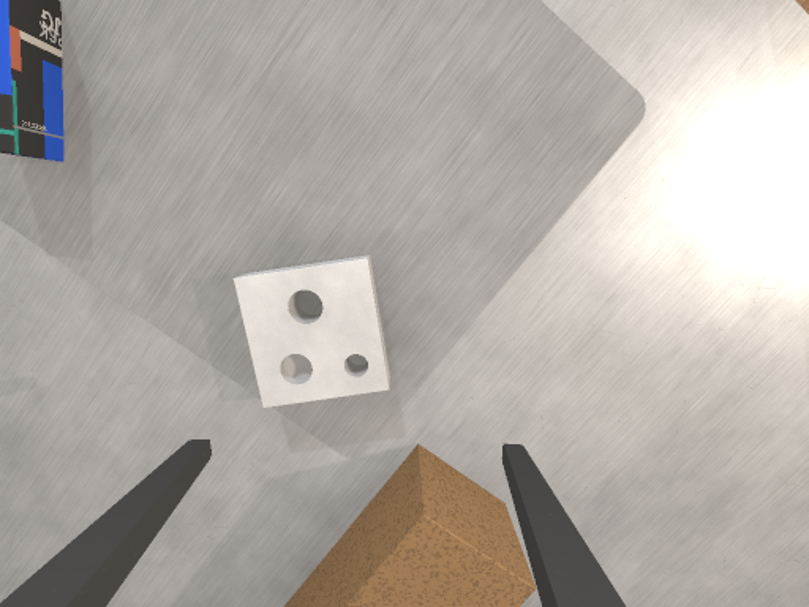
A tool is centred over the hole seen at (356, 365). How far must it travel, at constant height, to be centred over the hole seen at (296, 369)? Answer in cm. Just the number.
4.0
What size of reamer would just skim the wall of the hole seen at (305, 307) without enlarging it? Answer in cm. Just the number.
2.2
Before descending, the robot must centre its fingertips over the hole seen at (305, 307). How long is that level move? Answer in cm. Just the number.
4.9
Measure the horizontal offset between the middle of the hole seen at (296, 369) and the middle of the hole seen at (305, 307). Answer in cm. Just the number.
4.3
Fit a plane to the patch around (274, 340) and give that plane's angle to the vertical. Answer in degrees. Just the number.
90
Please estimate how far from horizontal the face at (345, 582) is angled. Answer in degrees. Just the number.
90
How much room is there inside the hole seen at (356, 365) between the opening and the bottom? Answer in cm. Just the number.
2.3
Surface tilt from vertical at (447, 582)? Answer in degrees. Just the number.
90
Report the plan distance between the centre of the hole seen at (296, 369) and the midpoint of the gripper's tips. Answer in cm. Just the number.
6.2
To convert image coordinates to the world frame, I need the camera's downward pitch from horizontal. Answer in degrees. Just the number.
79
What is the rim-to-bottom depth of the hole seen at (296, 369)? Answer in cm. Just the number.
1.0
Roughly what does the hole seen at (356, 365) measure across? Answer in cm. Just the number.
1.6
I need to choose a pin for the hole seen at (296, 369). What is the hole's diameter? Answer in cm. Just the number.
2.1
